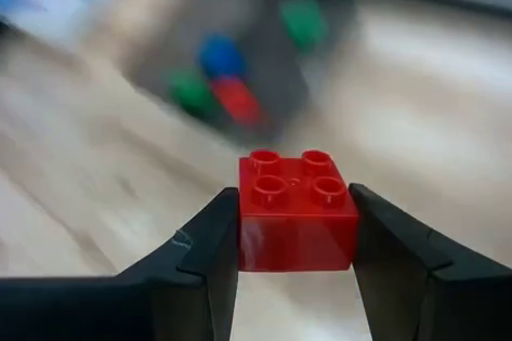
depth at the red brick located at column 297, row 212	8.9 cm
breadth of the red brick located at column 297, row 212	3.0 cm
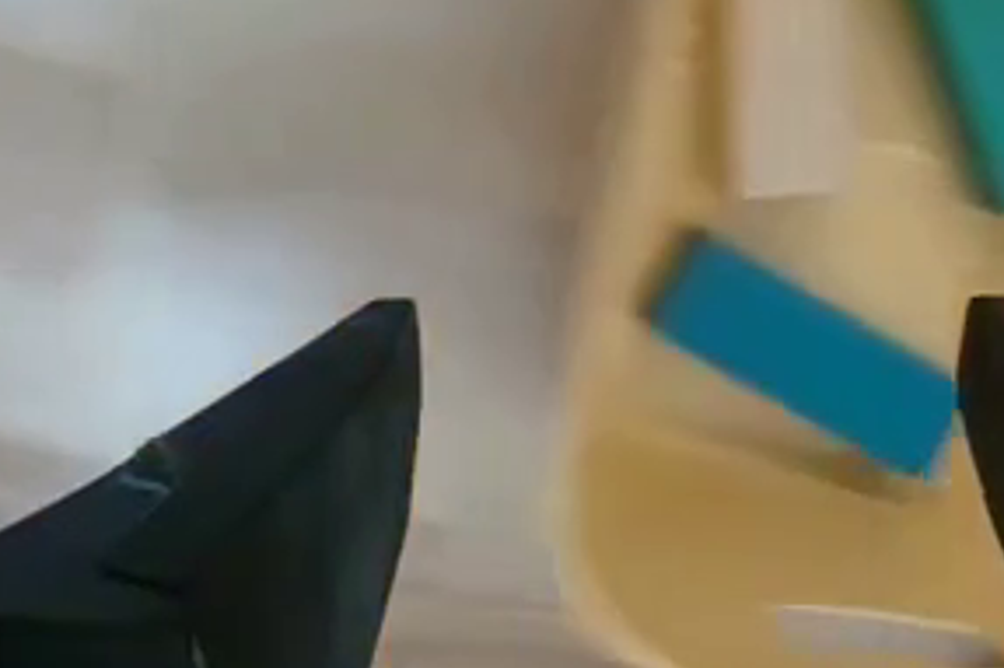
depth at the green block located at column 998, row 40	24.2 cm
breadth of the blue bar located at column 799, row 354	2.4 cm
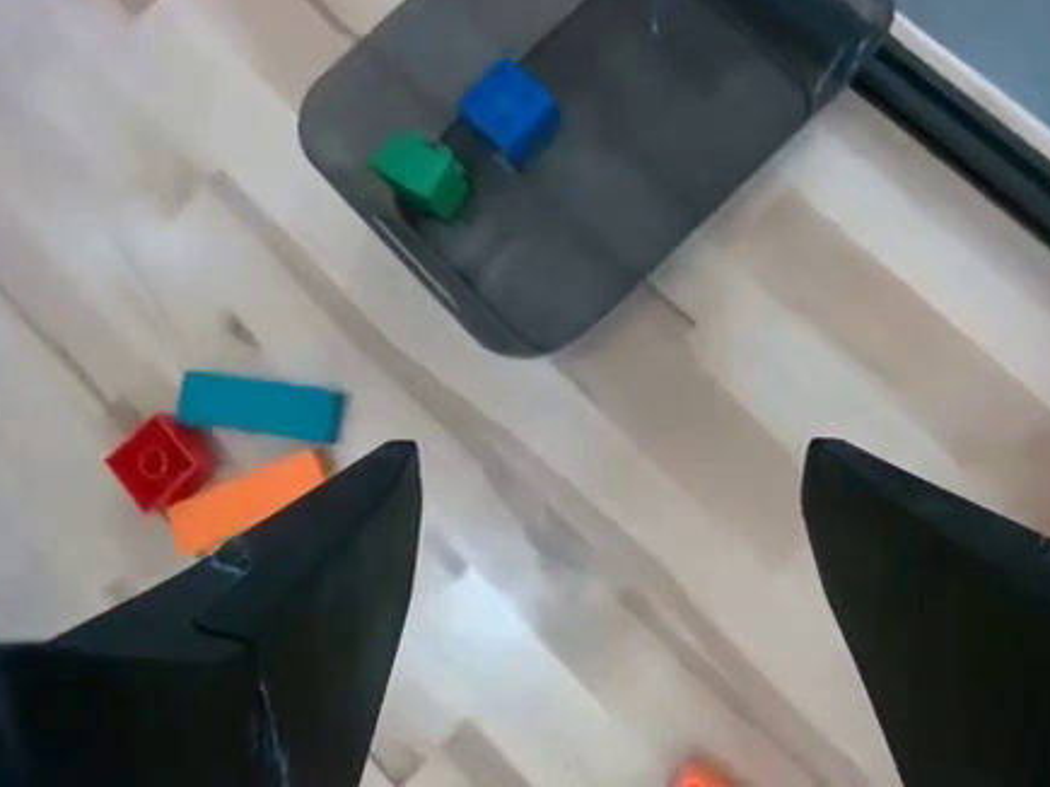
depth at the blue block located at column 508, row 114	34.5 cm
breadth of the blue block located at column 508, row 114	4.3 cm
